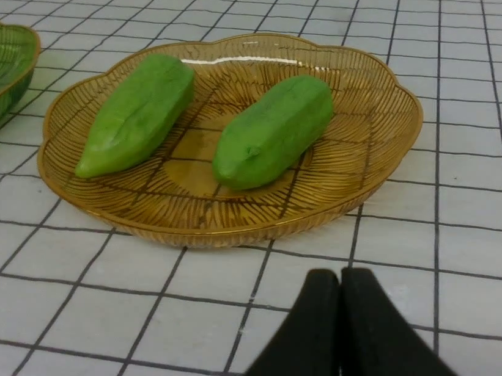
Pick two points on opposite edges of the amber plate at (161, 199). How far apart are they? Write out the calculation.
Real size ~ 24.0 cm
Edge pixels: (38, 164), (422, 118)
Size in the image = sqrt((422 - 38)**2 + (164 - 118)**2) = 387 px
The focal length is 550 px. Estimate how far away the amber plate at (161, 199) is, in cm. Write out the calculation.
Depth = focal length * real size / size in the image = 550 * 24.0 / 387 = 34.1 cm
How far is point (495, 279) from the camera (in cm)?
30.5
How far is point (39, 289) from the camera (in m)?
0.30
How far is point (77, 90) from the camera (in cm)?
40.6
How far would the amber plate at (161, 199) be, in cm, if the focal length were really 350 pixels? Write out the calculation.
Depth = focal length * real size / size in the image = 350 * 24.0 / 387 = 21.7 cm
